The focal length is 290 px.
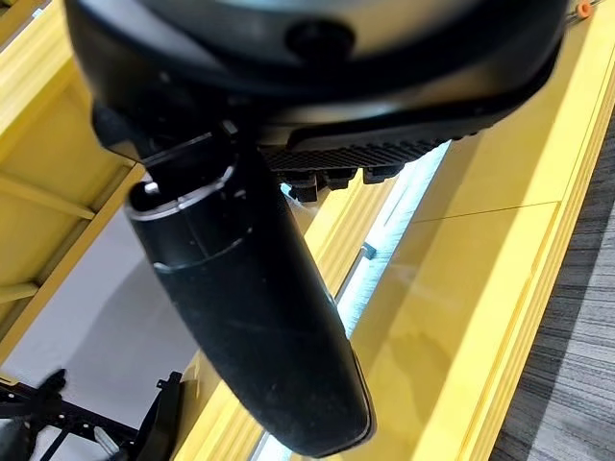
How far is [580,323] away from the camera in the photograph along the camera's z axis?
57.1 centimetres

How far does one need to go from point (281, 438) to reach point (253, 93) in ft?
0.32

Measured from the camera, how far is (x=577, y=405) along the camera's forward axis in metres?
0.51

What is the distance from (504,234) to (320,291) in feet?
2.25

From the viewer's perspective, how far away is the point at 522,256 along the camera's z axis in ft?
1.83

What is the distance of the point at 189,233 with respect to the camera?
0.06m

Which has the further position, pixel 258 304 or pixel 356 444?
pixel 356 444

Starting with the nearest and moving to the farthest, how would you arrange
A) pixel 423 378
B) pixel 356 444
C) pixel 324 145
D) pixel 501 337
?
pixel 324 145
pixel 356 444
pixel 501 337
pixel 423 378

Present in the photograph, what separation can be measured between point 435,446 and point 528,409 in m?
0.23

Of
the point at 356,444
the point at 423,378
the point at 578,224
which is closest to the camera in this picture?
the point at 356,444

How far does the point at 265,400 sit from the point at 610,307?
0.76 meters

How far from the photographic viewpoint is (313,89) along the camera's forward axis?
0.170 ft

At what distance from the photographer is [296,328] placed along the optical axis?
0.08 meters

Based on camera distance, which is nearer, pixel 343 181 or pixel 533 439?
pixel 343 181

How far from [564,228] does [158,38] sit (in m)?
0.71

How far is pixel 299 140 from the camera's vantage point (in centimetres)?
6.7

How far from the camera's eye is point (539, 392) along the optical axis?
0.57 meters

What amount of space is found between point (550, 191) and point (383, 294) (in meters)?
0.46

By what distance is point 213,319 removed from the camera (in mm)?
72

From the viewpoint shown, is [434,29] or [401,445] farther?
[401,445]

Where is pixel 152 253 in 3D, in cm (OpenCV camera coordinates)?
(-3.6, 0.3, 6.7)

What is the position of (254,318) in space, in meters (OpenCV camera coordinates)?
(-0.013, 0.020, 0.072)

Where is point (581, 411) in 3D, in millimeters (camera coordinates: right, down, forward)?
(486, 305, 497)
